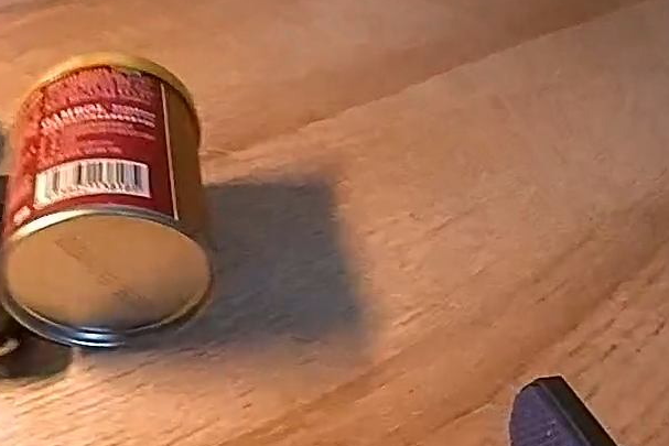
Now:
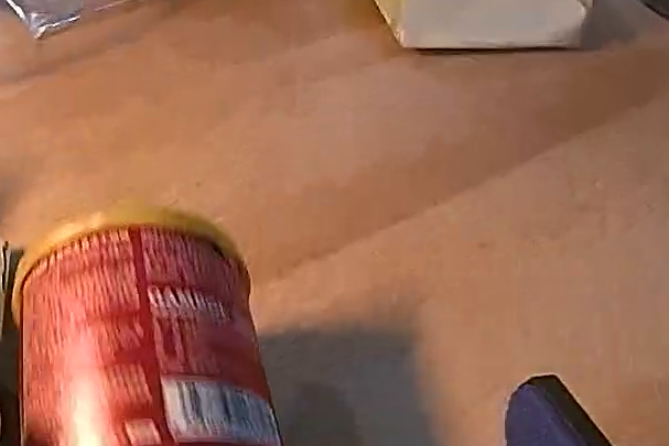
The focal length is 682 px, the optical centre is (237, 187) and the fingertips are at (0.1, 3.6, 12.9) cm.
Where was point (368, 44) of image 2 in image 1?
out of view
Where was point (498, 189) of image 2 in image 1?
[469, 73]
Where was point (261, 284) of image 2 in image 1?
[271, 138]
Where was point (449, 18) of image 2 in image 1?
out of view
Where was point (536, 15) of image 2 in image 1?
out of view
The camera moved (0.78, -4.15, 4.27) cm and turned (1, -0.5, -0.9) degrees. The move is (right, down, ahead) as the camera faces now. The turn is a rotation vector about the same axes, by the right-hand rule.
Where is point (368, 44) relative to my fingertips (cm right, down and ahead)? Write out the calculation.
In image 1: out of view, so can't triangulate
Estimated depth ≈ 29.4 cm
Right of the camera ≈ 5.8 cm
Down from the camera ≈ -6.3 cm
From the fingertips = (right, down, depth) - fingertips = (5.8, -6.3, 29.4) - (0.1, 3.6, 12.9) = (5.7, -9.9, 16.5) cm
Is that point where the fingertips would close? no
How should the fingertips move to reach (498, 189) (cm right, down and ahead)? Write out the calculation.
In image 1: (469, 73)
Lens distortion: too large to triangulate
Estimated depth ≈ 22.5 cm
Right of the camera ≈ 9.1 cm
Down from the camera ≈ 0.1 cm
From the fingertips = (right, down, depth) - fingertips = (9.1, 0.1, 22.5) - (0.1, 3.6, 12.9) = (9.0, -3.5, 9.6) cm
Is that point where the fingertips would close? no
